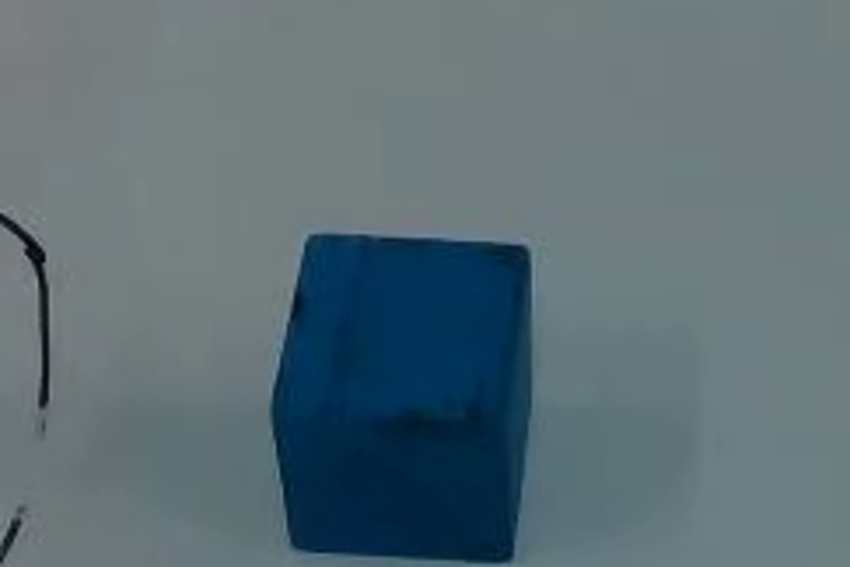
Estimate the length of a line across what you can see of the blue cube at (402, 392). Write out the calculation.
Actual span ~ 6.7 cm
Opposite edges: (393, 553), (411, 238)
Span in pixels = sqrt((411 - 393)**2 + (553 - 238)**2) = 316 px
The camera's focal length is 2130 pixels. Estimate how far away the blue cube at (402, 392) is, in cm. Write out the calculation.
Distance = focal length * actual span / span in pixels = 2130 * 6.7 / 316 = 45.2 cm
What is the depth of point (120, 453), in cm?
47.9
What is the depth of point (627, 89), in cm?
54.8
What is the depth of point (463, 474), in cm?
43.0
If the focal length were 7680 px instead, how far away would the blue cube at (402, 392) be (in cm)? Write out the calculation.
Distance = focal length * actual span / span in pixels = 7680 * 6.7 / 316 = 162.8 cm
